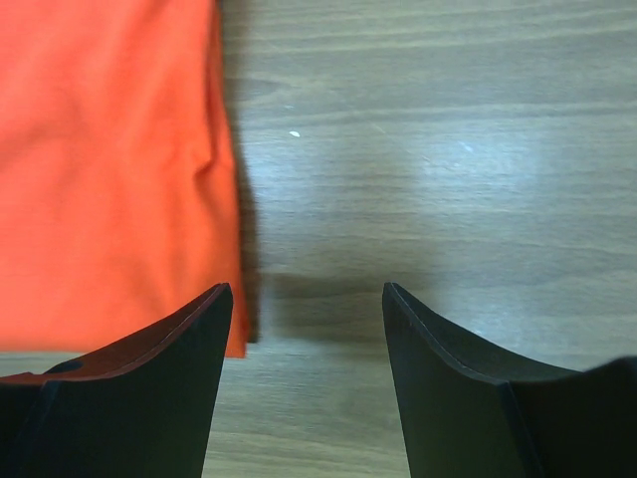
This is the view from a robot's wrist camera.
the orange cloth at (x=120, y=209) horizontal side vs hand: left
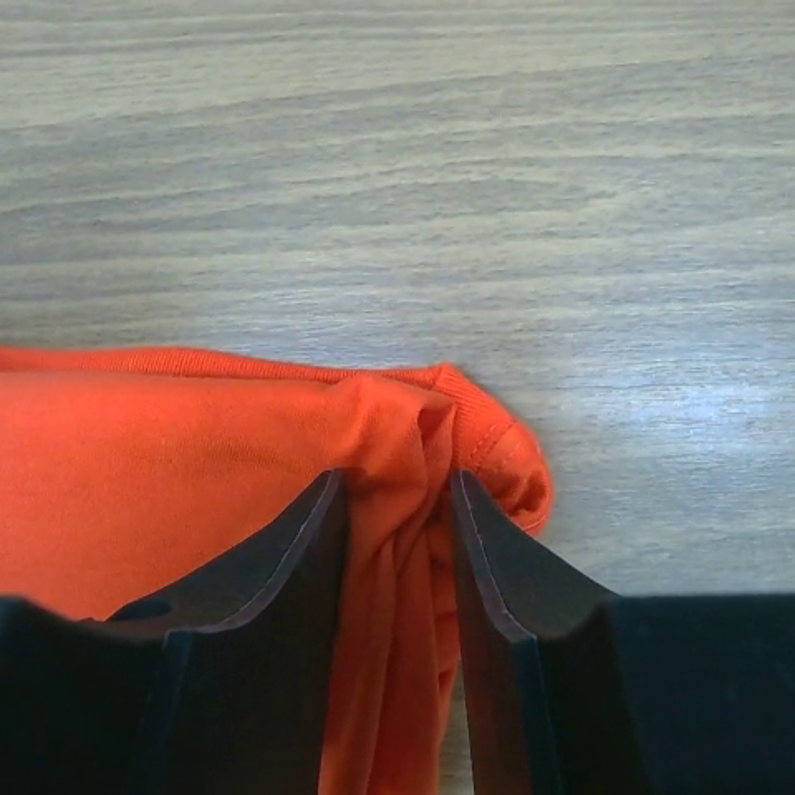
the orange cloth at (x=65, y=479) horizontal side vs hand: left
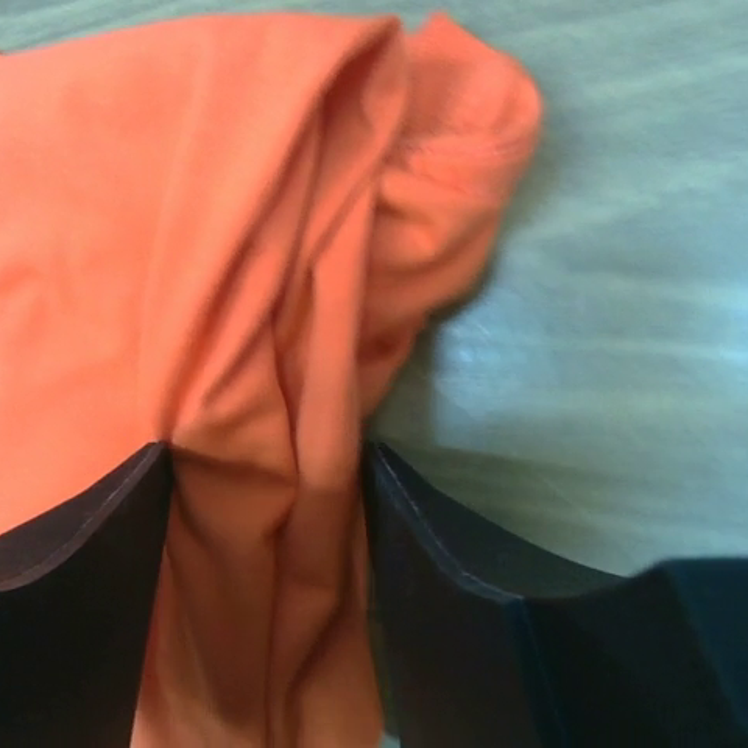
the orange cloth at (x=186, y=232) horizontal side vs hand: left
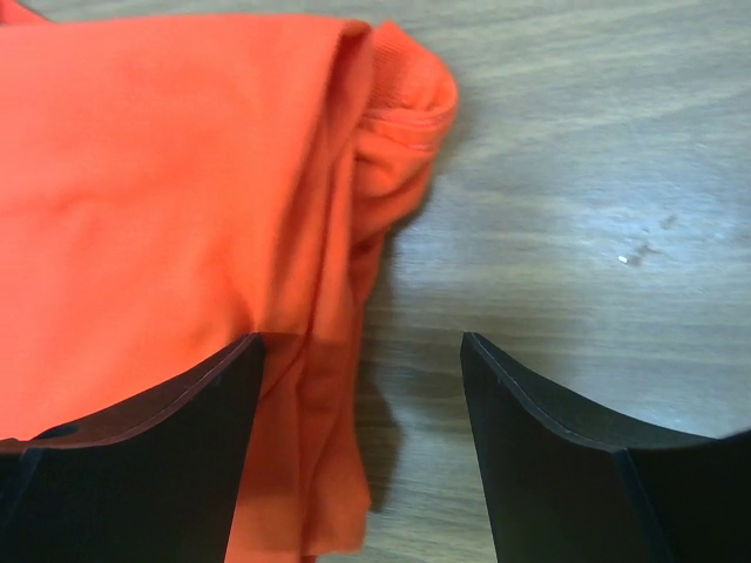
the orange cloth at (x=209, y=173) horizontal side vs hand: left
